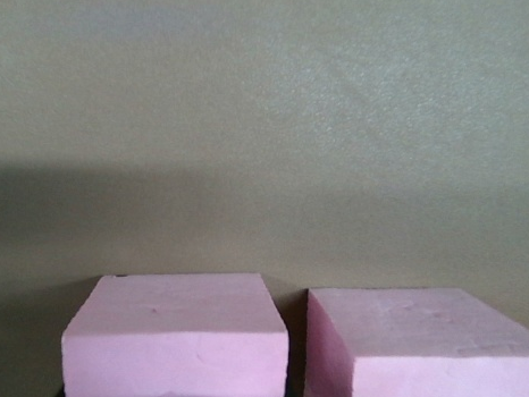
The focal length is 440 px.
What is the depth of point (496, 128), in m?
0.166
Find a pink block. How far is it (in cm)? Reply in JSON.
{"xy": [175, 359], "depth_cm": 12.2}
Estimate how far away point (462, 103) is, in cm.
16.4
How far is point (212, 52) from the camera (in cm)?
16.0
